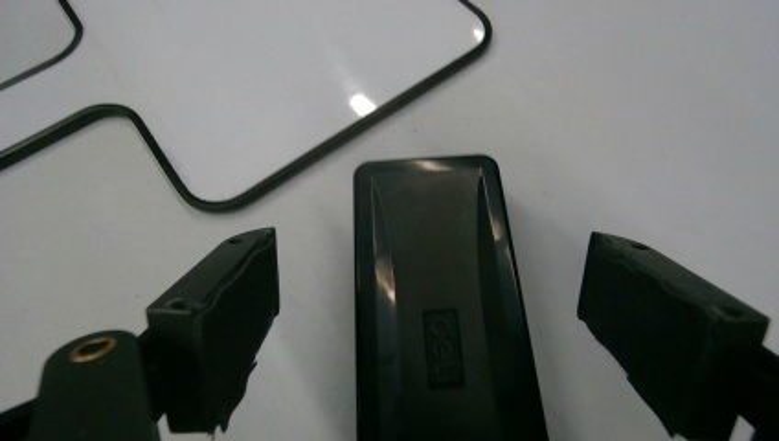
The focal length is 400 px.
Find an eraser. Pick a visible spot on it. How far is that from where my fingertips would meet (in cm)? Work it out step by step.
Where the fingertips would meet: pixel (420, 243), depth ≈ 11.2 cm
Eraser: pixel (436, 296), depth ≈ 11.7 cm
Ahead = object depth - fingertip depth = 11.7 - 11.2 = 0.5 cm
Right of the fingertips ≈ 0.5 cm
Down from the fingertips ≈ 1.6 cm
Straight-line distance = sqrt(ahead^2 + right^2 + down^2) = sqrt(0.5^2 + 0.5^2 + 1.6^2) = 1.7 cm
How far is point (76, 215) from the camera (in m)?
0.161
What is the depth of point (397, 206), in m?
0.129
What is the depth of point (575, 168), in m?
0.163
